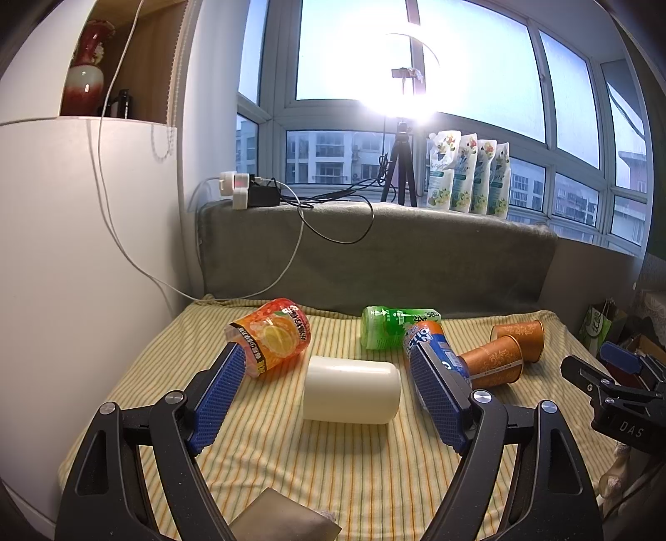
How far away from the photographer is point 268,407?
0.891 feet

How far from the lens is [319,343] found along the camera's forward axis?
15.68 inches

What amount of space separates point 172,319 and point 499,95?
1784 millimetres

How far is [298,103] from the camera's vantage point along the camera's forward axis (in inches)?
40.88

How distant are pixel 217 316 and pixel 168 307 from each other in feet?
0.45

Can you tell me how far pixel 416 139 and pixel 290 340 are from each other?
118.7cm

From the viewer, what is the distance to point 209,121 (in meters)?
0.53

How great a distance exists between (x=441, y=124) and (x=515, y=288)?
98.2cm

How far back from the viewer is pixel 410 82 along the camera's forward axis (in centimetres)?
49.6

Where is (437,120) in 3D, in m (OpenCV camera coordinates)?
(0.554, -0.794, 1.036)

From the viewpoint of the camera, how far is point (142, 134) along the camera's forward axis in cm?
31.9

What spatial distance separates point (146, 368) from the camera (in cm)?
29.7

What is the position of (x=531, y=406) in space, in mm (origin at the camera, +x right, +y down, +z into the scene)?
(275, 175, 231)

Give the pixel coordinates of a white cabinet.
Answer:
(62,249)

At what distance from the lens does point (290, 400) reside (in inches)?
11.24

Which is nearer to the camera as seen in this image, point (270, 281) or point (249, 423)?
point (249, 423)

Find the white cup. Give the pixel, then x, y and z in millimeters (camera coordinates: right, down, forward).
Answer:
(352, 391), at (23, 112, 232)

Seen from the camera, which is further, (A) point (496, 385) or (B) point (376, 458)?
(A) point (496, 385)

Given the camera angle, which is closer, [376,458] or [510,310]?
[376,458]
